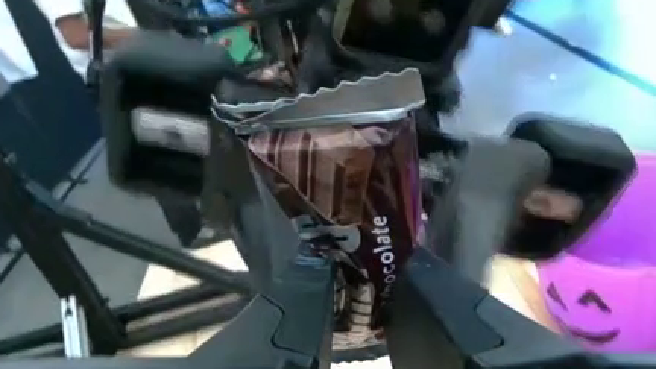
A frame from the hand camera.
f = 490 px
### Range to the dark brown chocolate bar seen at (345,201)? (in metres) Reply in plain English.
Seen from the camera, the dark brown chocolate bar seen at (345,201) lies at a depth of 0.093 metres.

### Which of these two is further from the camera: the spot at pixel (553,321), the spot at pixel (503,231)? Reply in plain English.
As for the spot at pixel (553,321) and the spot at pixel (503,231), the farther away is the spot at pixel (553,321).

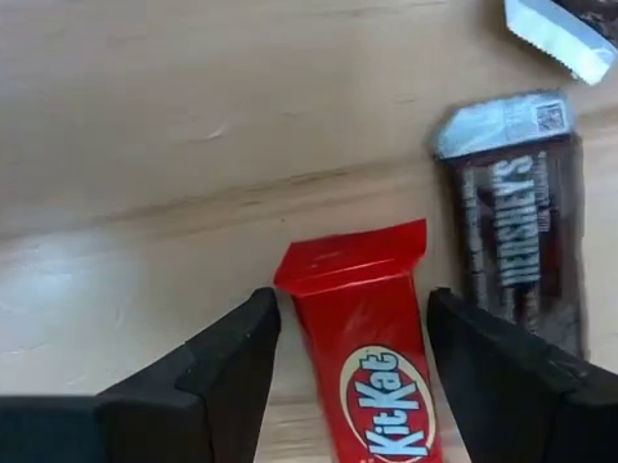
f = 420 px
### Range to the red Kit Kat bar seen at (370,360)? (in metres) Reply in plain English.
Seen from the camera, the red Kit Kat bar seen at (370,360) lies at a depth of 0.101 metres.

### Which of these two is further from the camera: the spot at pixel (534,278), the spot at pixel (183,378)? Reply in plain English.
As for the spot at pixel (534,278) and the spot at pixel (183,378), the farther away is the spot at pixel (534,278).

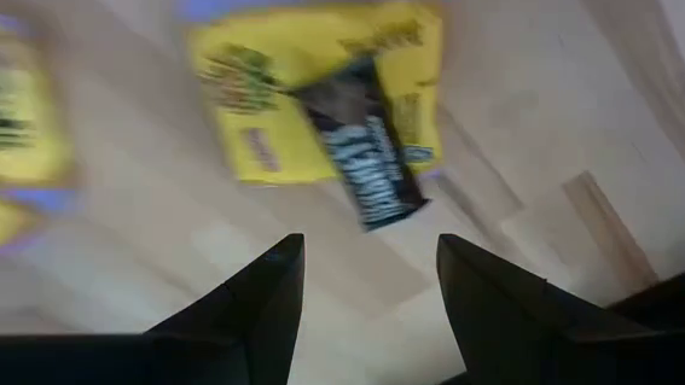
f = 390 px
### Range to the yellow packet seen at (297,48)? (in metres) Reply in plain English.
Seen from the camera, the yellow packet seen at (297,48) lies at a depth of 0.123 metres.

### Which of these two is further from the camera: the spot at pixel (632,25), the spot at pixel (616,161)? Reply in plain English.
As for the spot at pixel (632,25) and the spot at pixel (616,161), the farther away is the spot at pixel (616,161).

